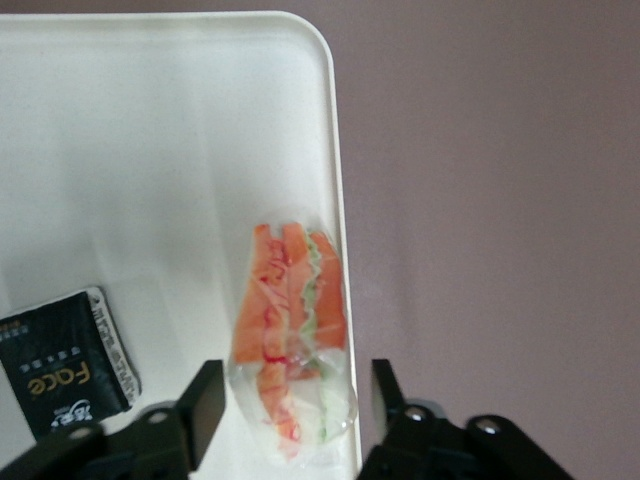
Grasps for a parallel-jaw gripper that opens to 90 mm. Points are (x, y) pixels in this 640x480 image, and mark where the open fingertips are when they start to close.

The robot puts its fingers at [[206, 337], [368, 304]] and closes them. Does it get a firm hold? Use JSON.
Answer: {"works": true}

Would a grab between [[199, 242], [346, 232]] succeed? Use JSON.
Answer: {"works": false, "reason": "slips"}

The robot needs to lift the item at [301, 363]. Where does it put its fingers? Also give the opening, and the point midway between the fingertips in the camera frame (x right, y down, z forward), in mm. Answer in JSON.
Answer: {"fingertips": [[213, 341], [367, 330]], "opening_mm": 77, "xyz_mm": [-16, 48, 194]}

